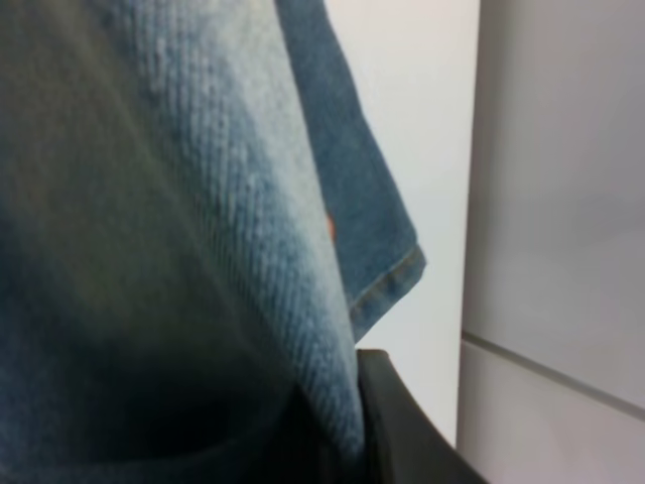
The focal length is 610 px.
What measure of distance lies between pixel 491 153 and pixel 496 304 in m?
0.080

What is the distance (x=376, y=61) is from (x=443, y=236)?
0.096 m

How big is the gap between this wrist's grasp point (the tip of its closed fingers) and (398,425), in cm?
3.0

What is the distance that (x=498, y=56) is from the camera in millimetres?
296

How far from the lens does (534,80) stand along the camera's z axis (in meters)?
0.287

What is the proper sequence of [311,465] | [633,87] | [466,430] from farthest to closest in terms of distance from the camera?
[466,430] → [633,87] → [311,465]

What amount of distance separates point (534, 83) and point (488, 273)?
0.102 meters

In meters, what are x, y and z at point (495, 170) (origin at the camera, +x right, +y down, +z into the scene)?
(0.091, -0.039, 0.315)

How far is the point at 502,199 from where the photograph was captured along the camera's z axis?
31.5 cm

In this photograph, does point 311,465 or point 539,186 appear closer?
point 311,465

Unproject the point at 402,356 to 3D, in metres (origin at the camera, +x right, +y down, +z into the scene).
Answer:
(0.041, 0.055, 0.305)

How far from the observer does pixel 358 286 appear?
254mm

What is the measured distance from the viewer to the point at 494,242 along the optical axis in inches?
12.82

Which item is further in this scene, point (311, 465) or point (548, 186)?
point (548, 186)

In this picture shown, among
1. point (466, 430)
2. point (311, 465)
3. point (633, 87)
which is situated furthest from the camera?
point (466, 430)

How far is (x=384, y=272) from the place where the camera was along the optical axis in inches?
10.23

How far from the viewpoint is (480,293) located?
338mm

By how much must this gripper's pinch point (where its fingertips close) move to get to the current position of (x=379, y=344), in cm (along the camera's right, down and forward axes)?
(2.4, 1.7, 17.4)

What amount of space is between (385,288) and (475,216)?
9.7cm

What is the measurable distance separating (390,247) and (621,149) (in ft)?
0.329

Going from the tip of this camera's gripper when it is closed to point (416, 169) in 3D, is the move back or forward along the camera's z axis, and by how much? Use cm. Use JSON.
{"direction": "forward", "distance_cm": 15.8}

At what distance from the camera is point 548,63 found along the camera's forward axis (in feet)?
0.915

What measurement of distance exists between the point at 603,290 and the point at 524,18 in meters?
0.130

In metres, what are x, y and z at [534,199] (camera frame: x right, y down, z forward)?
(0.104, -0.023, 0.296)

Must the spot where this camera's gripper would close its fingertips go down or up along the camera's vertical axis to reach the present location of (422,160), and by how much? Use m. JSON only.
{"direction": "up", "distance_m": 0.070}

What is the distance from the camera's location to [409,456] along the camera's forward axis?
0.083m

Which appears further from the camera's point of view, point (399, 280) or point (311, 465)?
point (399, 280)
